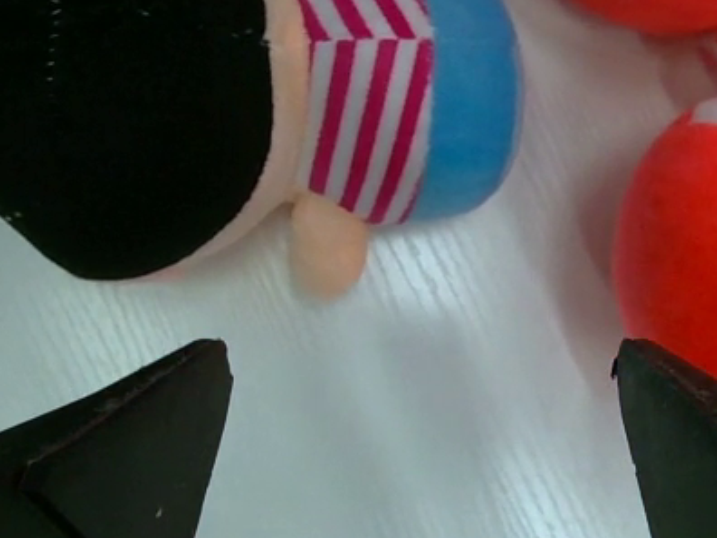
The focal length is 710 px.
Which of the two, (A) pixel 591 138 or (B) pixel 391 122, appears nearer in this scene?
(B) pixel 391 122

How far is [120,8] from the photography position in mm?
180

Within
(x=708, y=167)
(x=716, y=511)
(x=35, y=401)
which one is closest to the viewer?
(x=716, y=511)

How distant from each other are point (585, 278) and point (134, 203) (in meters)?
0.169

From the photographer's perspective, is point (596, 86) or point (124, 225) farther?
point (596, 86)

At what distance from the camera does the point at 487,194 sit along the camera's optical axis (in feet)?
0.750

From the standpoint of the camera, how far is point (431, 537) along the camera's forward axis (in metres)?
0.267

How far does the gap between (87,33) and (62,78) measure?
0.013 m

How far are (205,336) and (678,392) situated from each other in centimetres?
19.3

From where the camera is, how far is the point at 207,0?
0.608 feet

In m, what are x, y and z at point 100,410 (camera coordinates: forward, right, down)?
(0.110, -0.038, 0.021)

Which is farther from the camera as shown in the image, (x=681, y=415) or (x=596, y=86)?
(x=596, y=86)

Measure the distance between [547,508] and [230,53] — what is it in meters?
0.200

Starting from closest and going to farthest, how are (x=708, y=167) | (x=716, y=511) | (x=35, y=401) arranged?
(x=716, y=511), (x=708, y=167), (x=35, y=401)

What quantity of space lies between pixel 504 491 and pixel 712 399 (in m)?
0.181

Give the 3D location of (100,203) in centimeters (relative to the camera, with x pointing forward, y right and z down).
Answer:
(19.4, -6.6, -1.7)

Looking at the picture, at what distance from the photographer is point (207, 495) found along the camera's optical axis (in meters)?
0.266

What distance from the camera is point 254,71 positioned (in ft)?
0.632

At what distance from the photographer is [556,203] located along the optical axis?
27.5 cm

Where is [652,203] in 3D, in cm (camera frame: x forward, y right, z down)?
(20.4, 8.8, -2.0)

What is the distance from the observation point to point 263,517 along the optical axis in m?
0.266

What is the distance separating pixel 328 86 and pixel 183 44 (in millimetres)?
39

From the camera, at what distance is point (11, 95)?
7.34 inches
